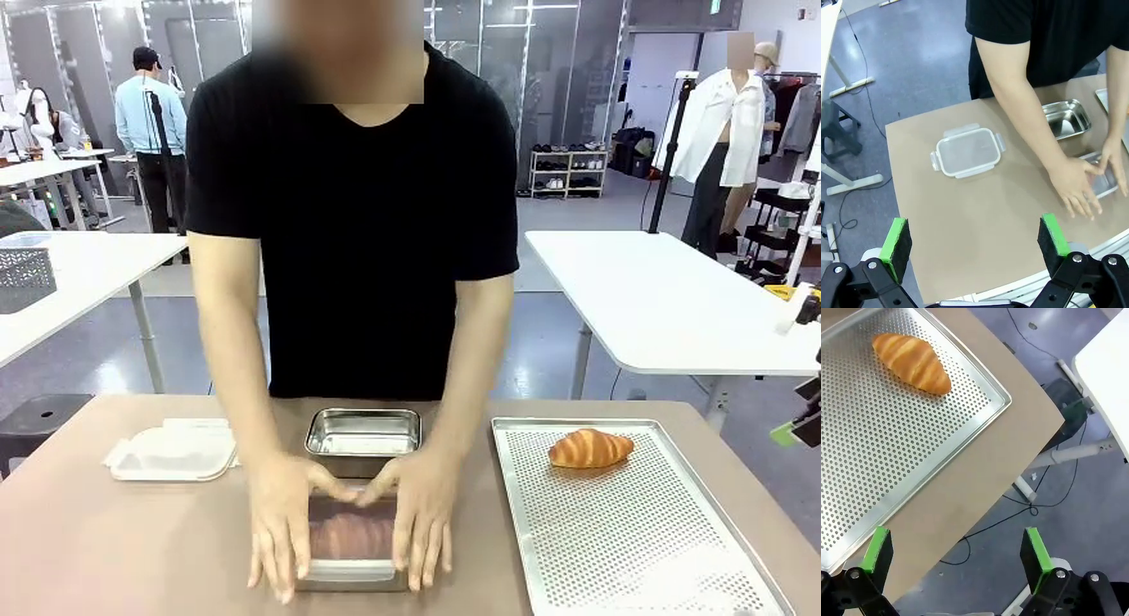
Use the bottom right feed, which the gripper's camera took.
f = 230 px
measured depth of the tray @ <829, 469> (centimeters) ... 27.6
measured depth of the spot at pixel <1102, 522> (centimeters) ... 162.7
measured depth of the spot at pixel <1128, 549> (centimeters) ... 174.3
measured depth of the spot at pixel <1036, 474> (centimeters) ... 144.8
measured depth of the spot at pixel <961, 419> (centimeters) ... 35.6
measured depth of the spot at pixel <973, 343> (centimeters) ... 38.7
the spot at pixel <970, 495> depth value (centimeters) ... 34.6
